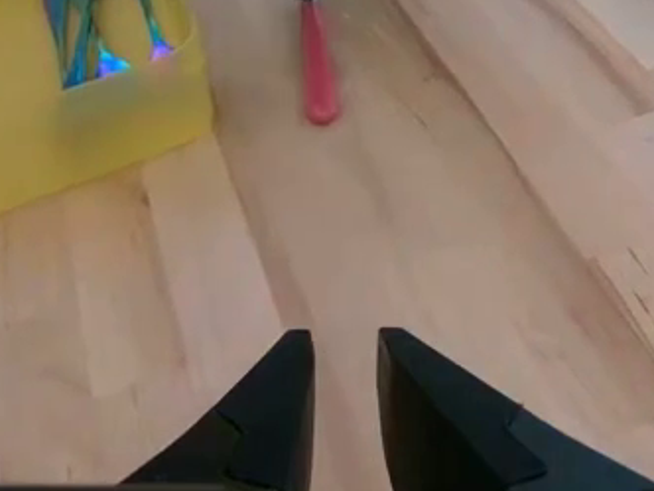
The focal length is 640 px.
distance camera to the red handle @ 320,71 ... 379 mm.
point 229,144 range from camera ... 361 mm.
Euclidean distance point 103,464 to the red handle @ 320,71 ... 243 mm.
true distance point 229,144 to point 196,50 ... 58 mm.
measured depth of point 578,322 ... 281 mm.
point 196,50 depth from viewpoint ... 325 mm.
